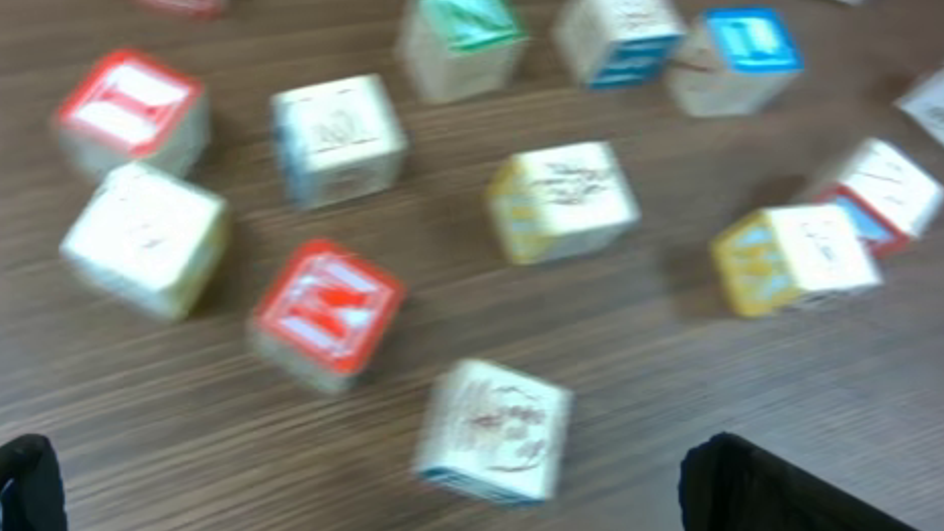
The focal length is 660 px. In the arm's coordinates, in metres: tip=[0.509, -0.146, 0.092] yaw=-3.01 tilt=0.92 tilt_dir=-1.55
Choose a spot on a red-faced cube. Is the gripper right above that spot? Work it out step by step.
Red-faced cube: at (327, 309)
Spot straight below the gripper: (328, 510)
Gap right in the image ≈ -0.004 m
Gap up in the image ≈ 0.050 m
Image right, in the arm's axes = (cos(yaw), sin(yaw)) = (cos(-3.01), sin(-3.01)) = (-0.991, -0.131)
Image up, in the arm's axes = (-sin(yaw), cos(yaw)) = (0.131, -0.991)
Move = gap right · image right + gap up · image up = -0.004 · (-0.991, -0.131) + 0.050 · (0.131, -0.991) = (0.011, -0.049) m
New position = tip + move = (0.509, -0.146) + (0.011, -0.049) = (0.520, -0.195) m
Distance to move = √(0.011² + (-0.049)²) = 0.050 m
Lined up (within 0.02 m)? 0.050 ≥ 0.02, so no
